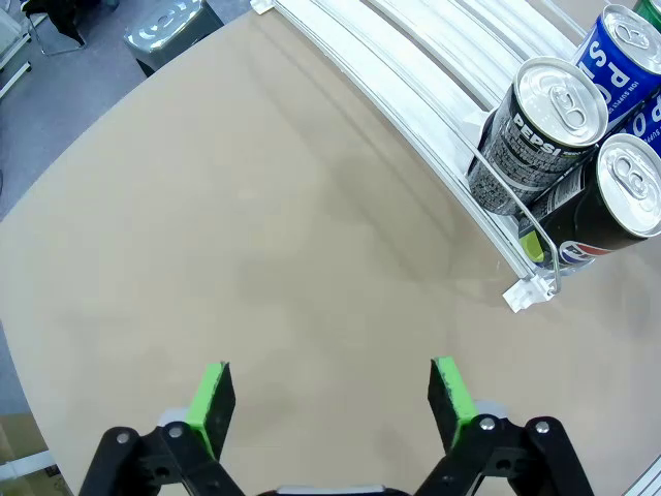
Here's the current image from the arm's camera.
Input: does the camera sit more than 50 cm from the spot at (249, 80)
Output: no
